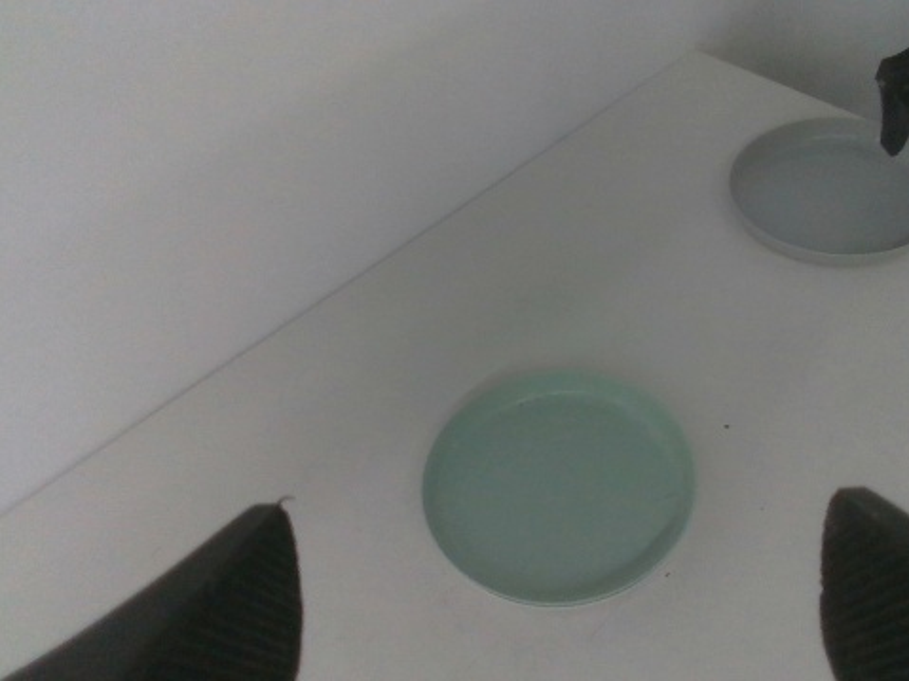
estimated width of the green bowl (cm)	19
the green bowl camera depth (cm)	60
